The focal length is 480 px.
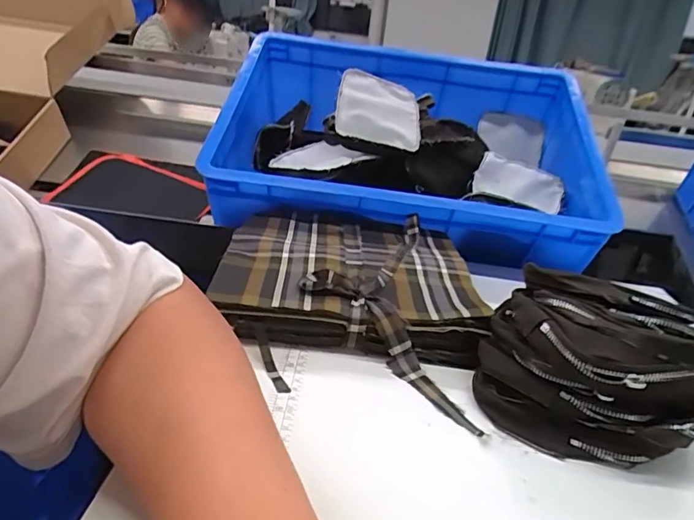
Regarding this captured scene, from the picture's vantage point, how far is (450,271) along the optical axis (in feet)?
1.64

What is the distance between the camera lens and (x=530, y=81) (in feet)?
2.61

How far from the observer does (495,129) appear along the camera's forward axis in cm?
83.9

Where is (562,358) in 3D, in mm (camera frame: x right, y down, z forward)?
(159, 73, 354)

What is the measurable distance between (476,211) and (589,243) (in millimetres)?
153

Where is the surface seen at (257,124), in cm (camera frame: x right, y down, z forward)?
(-14.2, -21.5, 75.8)

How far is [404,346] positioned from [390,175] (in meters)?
0.31

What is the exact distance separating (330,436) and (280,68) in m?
0.63

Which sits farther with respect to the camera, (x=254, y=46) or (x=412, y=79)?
(x=412, y=79)

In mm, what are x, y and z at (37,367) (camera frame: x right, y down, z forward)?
(-158, 55, 245)

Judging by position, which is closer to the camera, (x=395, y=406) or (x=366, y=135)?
(x=395, y=406)

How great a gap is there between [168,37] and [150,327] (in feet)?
6.95

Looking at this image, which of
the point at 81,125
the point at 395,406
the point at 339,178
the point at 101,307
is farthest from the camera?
the point at 81,125

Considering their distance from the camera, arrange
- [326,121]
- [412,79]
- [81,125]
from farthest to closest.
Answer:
[81,125] → [412,79] → [326,121]

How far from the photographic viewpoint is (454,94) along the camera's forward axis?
2.713 feet

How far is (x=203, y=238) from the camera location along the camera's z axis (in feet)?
2.07

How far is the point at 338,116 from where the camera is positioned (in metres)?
0.63

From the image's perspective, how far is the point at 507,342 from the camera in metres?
0.39

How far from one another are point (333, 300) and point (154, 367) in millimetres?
183

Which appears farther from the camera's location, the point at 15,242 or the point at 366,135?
the point at 366,135

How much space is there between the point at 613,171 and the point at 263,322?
902mm

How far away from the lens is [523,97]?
830 mm

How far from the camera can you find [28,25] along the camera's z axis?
95.9 centimetres
